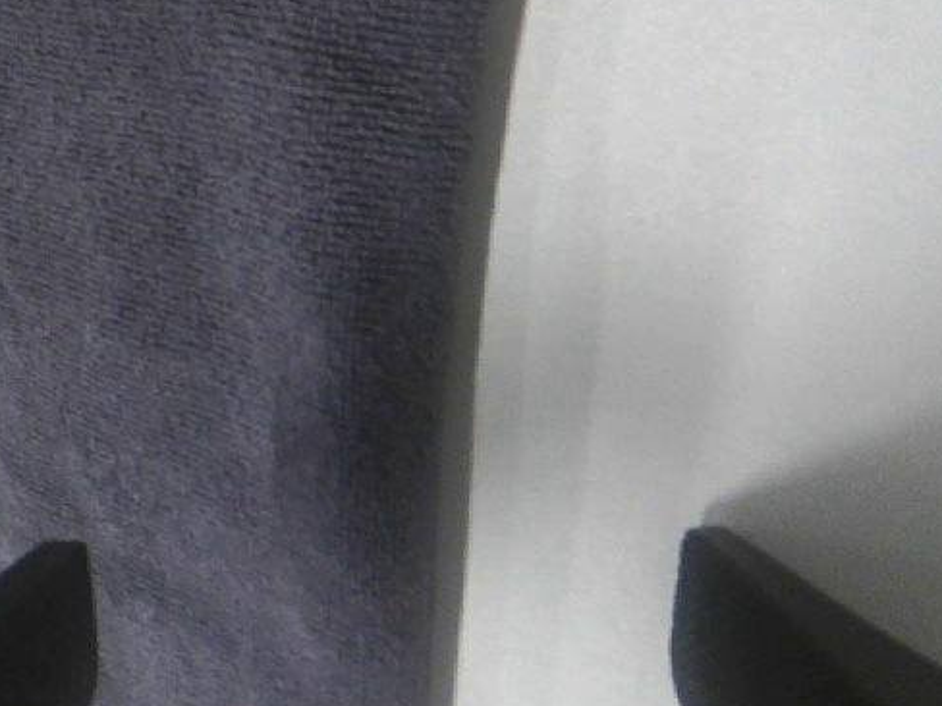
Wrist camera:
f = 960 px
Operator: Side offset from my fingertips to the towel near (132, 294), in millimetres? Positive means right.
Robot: -38
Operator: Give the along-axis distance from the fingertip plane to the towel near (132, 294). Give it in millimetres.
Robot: 45
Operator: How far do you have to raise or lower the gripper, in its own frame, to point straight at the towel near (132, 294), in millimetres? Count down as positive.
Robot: -27
